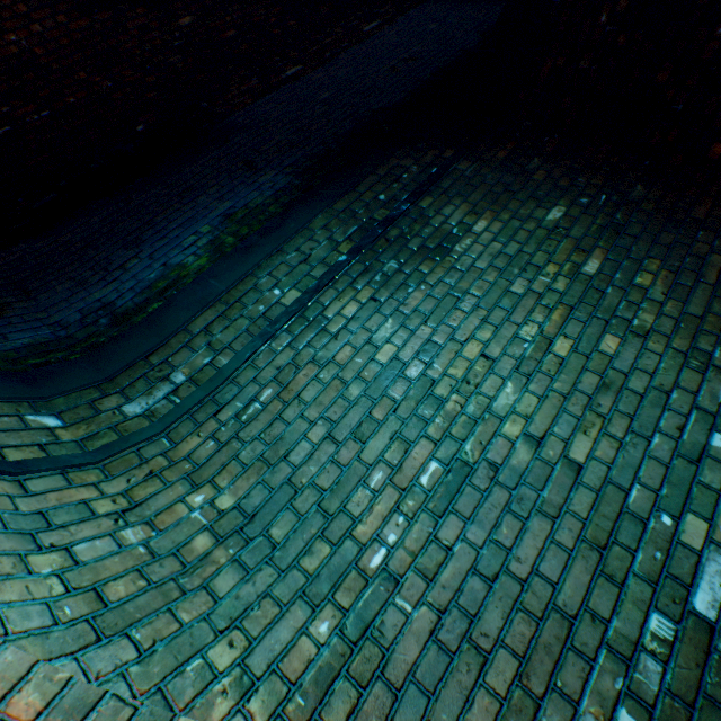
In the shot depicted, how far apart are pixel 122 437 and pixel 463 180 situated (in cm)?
284

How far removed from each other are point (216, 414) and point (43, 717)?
3.88 feet

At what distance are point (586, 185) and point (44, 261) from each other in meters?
4.08

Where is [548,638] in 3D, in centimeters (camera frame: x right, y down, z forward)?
(67, 99, 129)

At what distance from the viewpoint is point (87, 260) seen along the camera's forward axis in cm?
272

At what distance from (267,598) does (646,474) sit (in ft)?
5.35

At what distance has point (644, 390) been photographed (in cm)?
175

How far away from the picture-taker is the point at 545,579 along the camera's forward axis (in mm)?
1382

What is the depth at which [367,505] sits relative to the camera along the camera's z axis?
159 cm

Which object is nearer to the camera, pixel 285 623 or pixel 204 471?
pixel 285 623

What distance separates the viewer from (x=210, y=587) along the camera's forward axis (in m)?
1.32

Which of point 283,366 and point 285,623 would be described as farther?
point 283,366

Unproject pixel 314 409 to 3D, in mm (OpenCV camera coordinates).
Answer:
(-237, 254, 1870)

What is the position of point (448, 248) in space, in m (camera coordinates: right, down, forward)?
(0.59, -0.75, 2.42)

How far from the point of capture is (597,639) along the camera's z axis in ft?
4.18

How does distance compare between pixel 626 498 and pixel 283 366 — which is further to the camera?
pixel 283 366

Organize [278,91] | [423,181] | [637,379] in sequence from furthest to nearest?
[278,91], [423,181], [637,379]

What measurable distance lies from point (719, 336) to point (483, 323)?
46.1 inches

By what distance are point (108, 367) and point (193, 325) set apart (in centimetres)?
52

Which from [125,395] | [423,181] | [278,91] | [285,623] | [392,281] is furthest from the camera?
[278,91]

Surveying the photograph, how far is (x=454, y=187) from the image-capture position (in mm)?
2768

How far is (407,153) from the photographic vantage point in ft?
10.2

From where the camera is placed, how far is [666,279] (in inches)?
82.4
